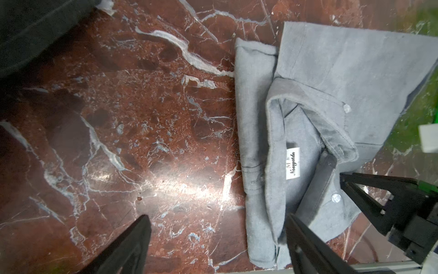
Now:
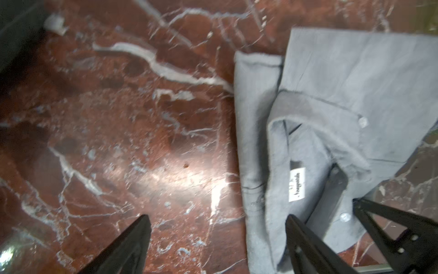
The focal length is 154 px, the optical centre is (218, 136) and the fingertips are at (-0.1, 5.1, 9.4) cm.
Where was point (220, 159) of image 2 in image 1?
[234, 147]
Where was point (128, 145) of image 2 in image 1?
[155, 124]
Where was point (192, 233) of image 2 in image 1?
[204, 218]
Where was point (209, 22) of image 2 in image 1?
[234, 24]
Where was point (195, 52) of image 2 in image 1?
[221, 48]
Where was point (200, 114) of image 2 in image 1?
[220, 103]
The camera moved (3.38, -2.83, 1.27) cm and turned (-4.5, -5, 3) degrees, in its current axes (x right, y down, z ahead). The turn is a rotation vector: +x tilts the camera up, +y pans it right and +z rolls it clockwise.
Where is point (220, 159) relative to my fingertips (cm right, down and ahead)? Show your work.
Same point in image 1: (234, 147)
Lens distortion: small
Without the rotation = (234, 147) rotated by (4.5, 5, -3) degrees = (248, 134)
Disparity in x = 248 − 220 = 28 px
Pixels from centre = 248 − 218 = 30 px
Depth = (focal length × move right − pixels from centre × move ahead) ÷ disparity = (154 × 3.38 − 30 × 1.27) ÷ 28 = (520.52 − 38.1) ÷ 28 = 482.42 ÷ 28 = 17.2 cm
Right of the camera = (x − centre x) × depth ÷ focal length = (220 − 218) × 17.2 ÷ 154 = 0.2 cm
Down from the camera = (y − centre y) × depth ÷ focal length = (159 − 136) × 17.2 ÷ 154 = 2.6 cm
Offset = (right, down, depth) − fingertips = (0.2, 2.6, 17.2) − (-0.1, 5.1, 9.4) = (0.3, -2.5, 7.8) cm
Would the fingertips close on that exact spot? no
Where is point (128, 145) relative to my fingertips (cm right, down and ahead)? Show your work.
Same point in image 1: (155, 124)
Lens distortion: small
Without the rotation = (155, 124) rotated by (4.5, 5, -3) degrees = (169, 115)
Disparity in x = 169 − 128 = 41 px
Pixels from centre = 169 − 218 = -49 px
Depth = (focal length × move right − pixels from centre × move ahead) ÷ disparity = (154 × 3.38 − (-49) × 1.27) ÷ 41 = (520.52 − (-62.23)) ÷ 41 = 582.75 ÷ 41 = 14.2 cm
Right of the camera = (x − centre x) × depth ÷ focal length = (128 − 218) × 14.2 ÷ 154 = -8.3 cm
Down from the camera = (y − centre y) × depth ÷ focal length = (145 − 136) × 14.2 ÷ 154 = 0.8 cm
Offset = (right, down, depth) − fingertips = (-8.3, 0.8, 14.2) − (-0.1, 5.1, 9.4) = (-8.2, -4.3, 4.8) cm
Would the fingertips close on that exact spot? no
